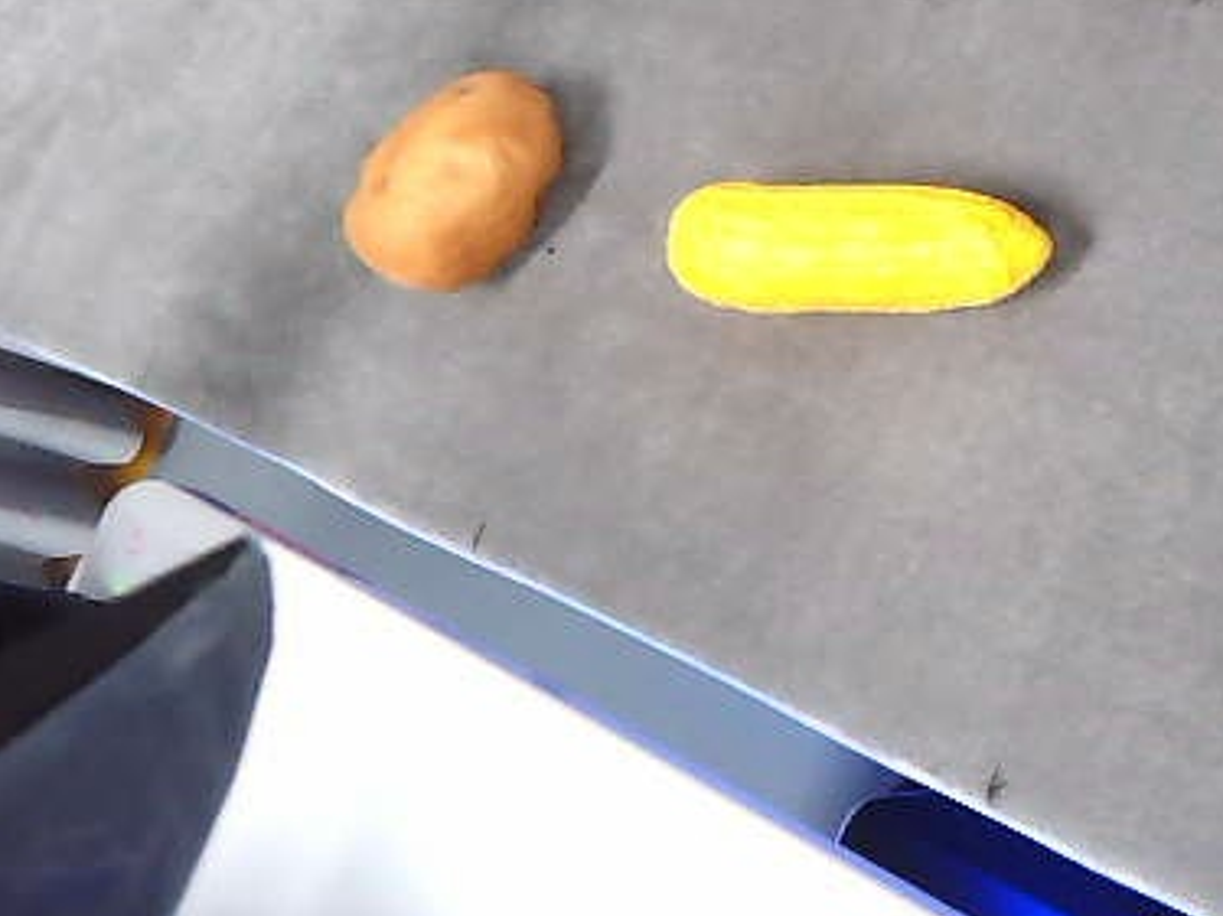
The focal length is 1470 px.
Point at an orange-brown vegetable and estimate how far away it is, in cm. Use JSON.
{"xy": [458, 177], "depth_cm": 54.0}
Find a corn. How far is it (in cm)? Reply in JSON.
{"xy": [859, 246], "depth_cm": 45.8}
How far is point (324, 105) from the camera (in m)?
0.67
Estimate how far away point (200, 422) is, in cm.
64.1
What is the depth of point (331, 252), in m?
0.63
